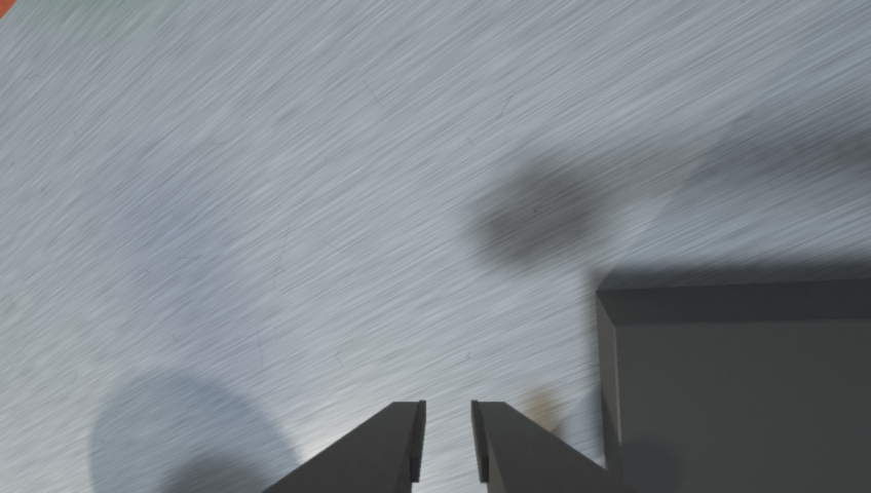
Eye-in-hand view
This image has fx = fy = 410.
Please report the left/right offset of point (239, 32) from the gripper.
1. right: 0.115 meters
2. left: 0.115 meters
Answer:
2
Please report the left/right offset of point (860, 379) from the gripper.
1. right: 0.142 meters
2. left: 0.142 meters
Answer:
1
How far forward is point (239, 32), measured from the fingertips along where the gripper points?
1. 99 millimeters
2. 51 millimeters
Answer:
1
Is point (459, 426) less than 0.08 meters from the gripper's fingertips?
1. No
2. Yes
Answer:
1
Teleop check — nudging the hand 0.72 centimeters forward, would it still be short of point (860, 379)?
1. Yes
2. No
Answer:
1
